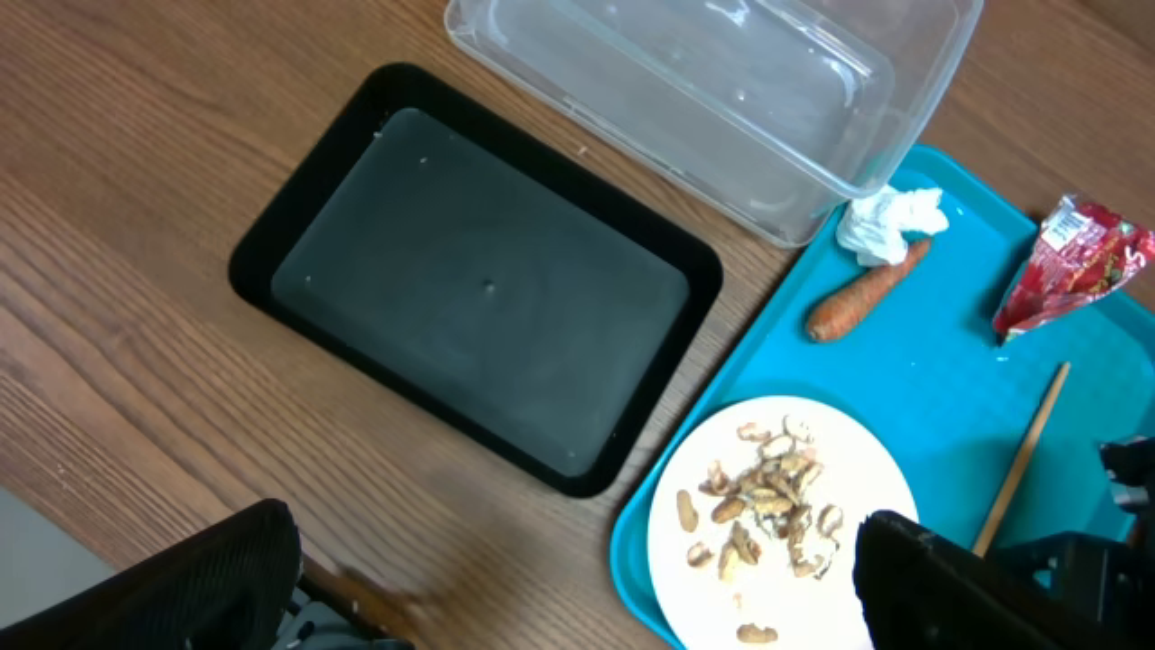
Quick one: is the black tray under 9 cm wide? (yes/no)
No
what length is the black tray
Report lengths in centimetres.
Around 27.6 cm
Need depth of the black tray from the camera. Report lengths in centimetres.
Around 40.0 cm
